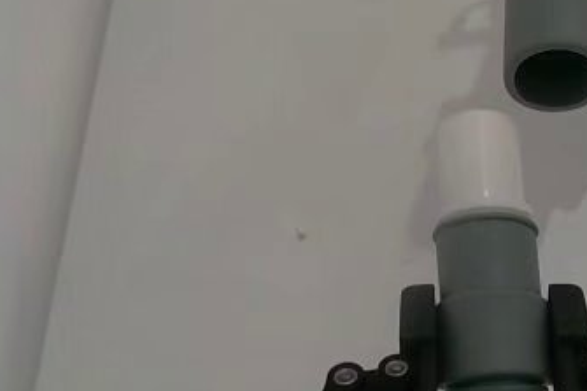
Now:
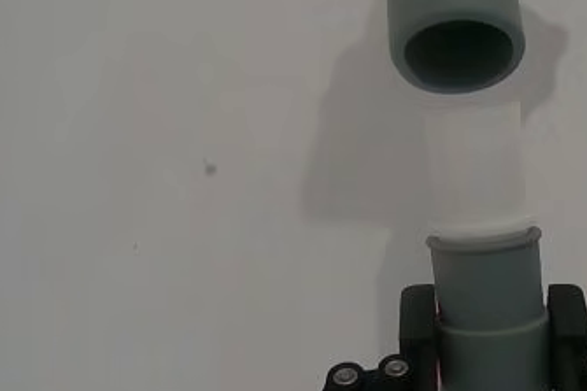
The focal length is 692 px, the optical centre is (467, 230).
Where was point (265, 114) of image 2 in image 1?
[354, 185]
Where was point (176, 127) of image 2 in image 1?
[276, 191]
